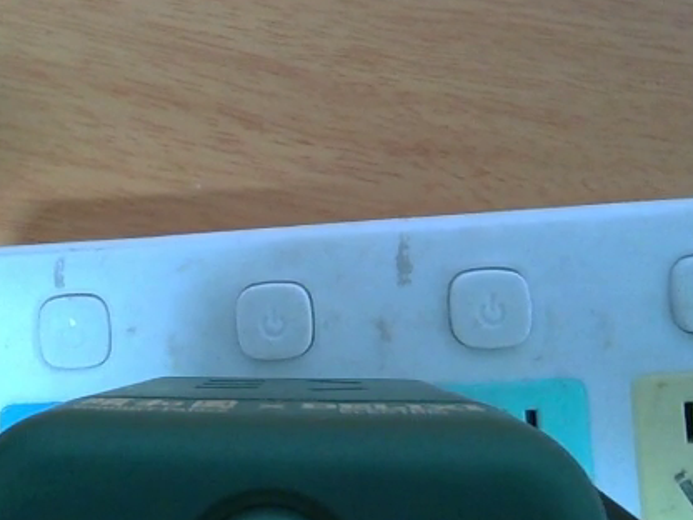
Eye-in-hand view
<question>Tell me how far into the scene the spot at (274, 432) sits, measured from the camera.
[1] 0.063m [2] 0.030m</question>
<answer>1</answer>
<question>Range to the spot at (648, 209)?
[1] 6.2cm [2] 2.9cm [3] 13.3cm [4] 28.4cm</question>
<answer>3</answer>
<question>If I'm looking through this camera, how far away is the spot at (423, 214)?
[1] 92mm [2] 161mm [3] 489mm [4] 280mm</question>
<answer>2</answer>
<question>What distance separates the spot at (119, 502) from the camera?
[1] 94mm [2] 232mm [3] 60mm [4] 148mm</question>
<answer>3</answer>
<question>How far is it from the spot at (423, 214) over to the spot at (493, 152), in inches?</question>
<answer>0.9in</answer>
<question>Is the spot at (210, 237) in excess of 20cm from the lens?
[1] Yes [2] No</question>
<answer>2</answer>
